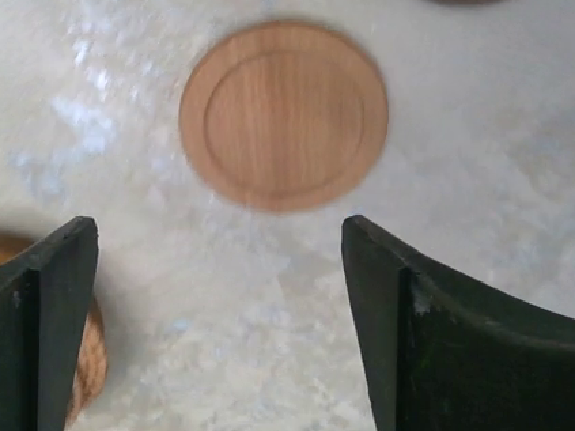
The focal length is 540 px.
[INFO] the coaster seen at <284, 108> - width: 0.089 m
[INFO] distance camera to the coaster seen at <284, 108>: 0.229 m
